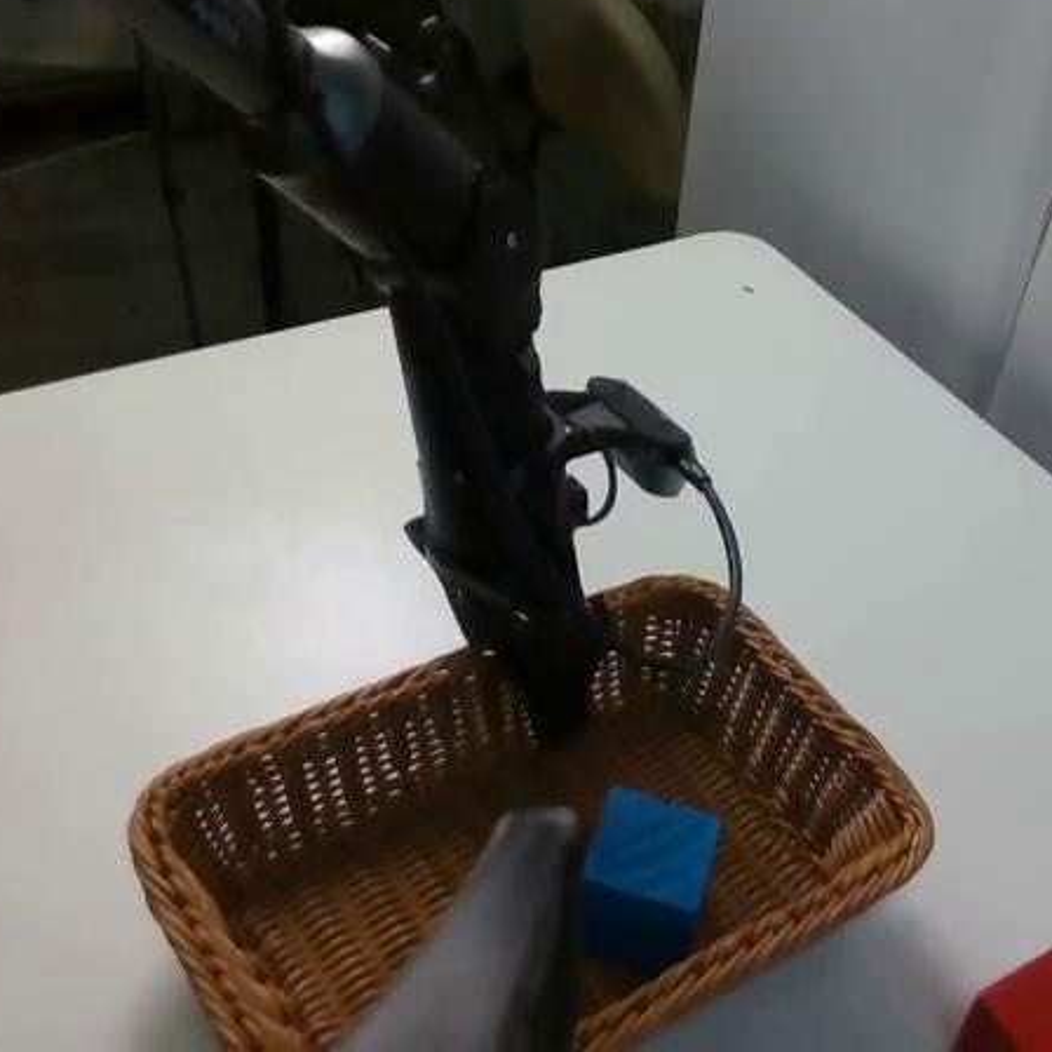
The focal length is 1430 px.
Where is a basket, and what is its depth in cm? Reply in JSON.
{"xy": [304, 851], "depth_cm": 62.5}
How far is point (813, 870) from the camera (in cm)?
65.6
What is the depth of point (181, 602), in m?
0.748
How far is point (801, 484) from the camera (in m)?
0.884
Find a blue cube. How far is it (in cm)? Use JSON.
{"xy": [649, 862], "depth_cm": 57.8}
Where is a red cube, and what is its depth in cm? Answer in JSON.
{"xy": [1050, 1006], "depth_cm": 56.7}
